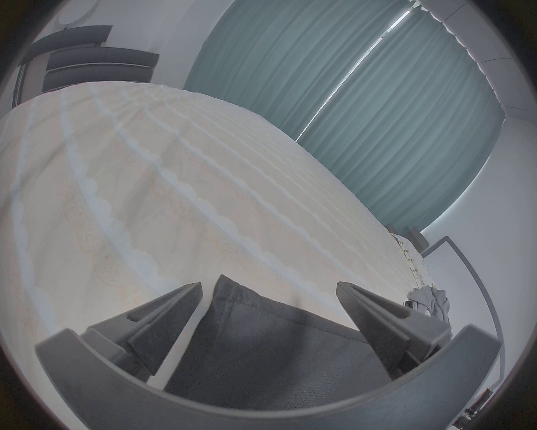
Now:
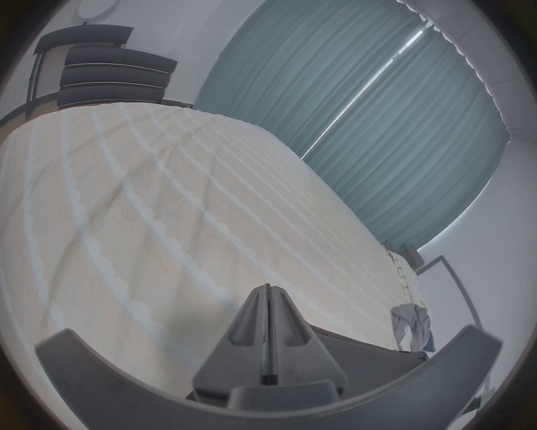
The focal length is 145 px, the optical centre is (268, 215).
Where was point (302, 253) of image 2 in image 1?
[306, 229]
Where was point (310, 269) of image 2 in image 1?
[319, 249]
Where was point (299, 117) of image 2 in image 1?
[289, 99]
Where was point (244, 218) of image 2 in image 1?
[221, 181]
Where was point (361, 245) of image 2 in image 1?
[368, 225]
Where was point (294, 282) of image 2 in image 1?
[300, 268]
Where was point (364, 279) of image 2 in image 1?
[378, 261]
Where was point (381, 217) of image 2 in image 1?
[382, 200]
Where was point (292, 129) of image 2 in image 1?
[283, 112]
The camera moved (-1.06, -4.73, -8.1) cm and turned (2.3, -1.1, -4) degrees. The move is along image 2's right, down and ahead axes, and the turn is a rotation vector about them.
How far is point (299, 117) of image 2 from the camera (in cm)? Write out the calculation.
In image 1: (289, 99)
Lens distortion: too large to triangulate
Estimated depth ≈ 117.9 cm
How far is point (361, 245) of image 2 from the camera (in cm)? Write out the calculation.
In image 1: (368, 225)
Lens distortion: too large to triangulate
Estimated depth ≈ 63.2 cm
